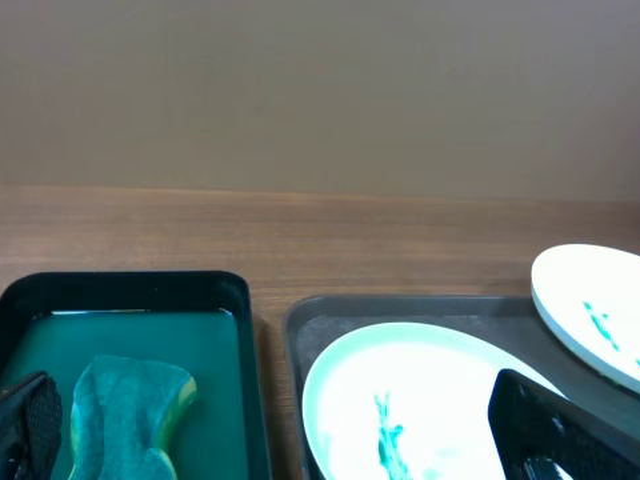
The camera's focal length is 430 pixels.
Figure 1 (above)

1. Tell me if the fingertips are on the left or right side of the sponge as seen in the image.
right
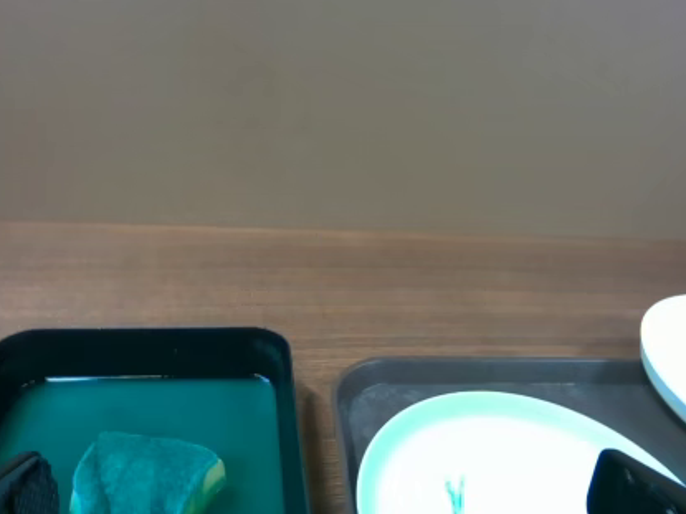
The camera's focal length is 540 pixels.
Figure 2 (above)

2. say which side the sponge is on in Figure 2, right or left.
left
